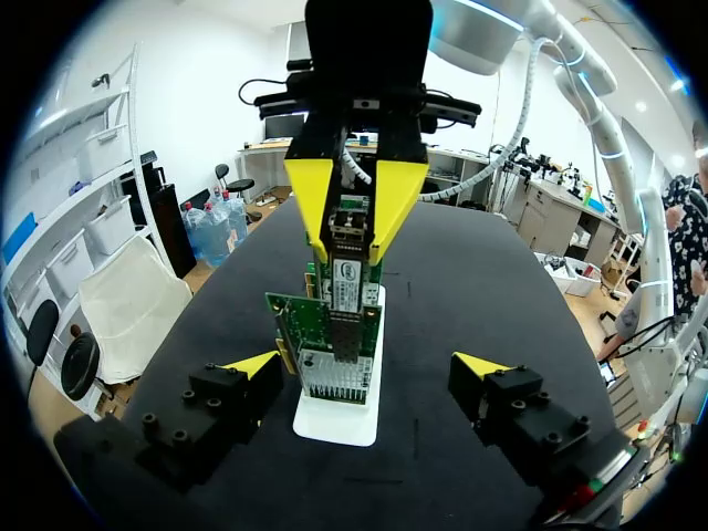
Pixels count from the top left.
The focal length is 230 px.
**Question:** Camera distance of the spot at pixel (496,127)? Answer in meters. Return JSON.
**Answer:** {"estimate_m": 2.149}

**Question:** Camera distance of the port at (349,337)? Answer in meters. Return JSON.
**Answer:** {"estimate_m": 0.117}

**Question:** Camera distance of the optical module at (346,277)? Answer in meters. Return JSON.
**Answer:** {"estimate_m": 0.094}

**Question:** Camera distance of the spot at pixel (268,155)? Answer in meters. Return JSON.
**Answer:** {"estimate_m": 2.835}

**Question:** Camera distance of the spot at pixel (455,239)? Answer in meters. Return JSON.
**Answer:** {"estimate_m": 0.504}

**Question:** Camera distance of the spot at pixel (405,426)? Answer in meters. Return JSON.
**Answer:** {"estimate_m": 0.191}

